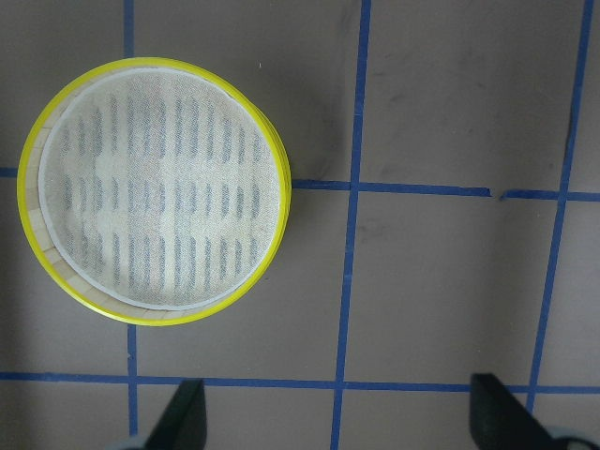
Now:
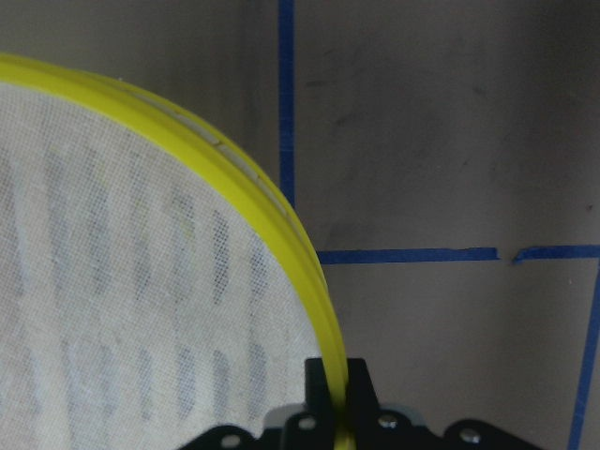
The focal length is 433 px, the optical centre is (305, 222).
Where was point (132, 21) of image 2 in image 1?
[272, 29]
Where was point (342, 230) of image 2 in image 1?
[390, 169]
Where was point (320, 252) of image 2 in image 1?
[374, 183]
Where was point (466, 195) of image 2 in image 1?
[471, 151]
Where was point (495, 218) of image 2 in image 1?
[489, 168]
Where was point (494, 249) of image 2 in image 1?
[488, 189]
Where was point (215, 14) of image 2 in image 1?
[322, 28]
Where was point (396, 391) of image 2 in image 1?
[418, 285]
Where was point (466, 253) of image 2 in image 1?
[469, 191]
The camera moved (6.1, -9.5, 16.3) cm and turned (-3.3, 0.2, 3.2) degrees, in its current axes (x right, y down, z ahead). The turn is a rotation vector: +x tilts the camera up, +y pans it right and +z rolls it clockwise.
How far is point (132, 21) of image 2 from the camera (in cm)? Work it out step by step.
Match in image 1: (272, 29)
Lens distortion: small
With the camera's turn undone = (272, 29) rotated by (3.3, -0.2, -3.2) degrees = (258, 1)
Shift in x = 258 − 132 = 126 px
Pixels from centre = 258 − 305 = -47 px
Depth = (focal length × move right − pixels from centre × move ahead) ÷ shift = (433 × 6.1 − (-47) × 16.3) ÷ 126 = (2641.3 − (-766.1)) ÷ 126 = 3407.4 ÷ 126 = 27.0 cm
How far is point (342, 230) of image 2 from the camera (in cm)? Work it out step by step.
Match in image 1: (390, 169)
Lens distortion: small
With the camera's turn undone = (390, 169) rotated by (3.3, -0.2, -3.2) degrees = (385, 139)
Shift in y = 139 − 230 = -91 px
Pixels from centre = 139 − 222 = -83 px
Depth = (focal length × move down − pixels from centre × move ahead) ÷ shift = (433 × (-9.5) − (-83) × 16.3) ÷ (-91) = (-4113.5 − (-1352.9)) ÷ (-91) = -2760.6 ÷ (-91) = 30.3 cm
